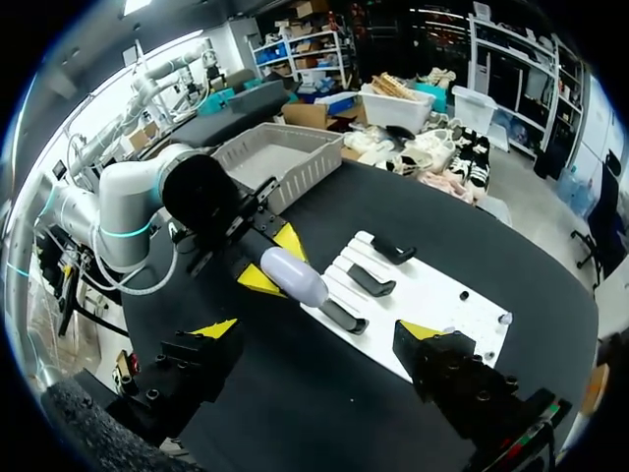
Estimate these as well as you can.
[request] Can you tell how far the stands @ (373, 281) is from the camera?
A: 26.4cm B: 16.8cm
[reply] A: 26.4cm
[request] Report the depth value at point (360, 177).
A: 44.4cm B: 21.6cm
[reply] A: 44.4cm
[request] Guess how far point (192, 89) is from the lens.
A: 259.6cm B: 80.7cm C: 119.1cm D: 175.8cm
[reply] C: 119.1cm
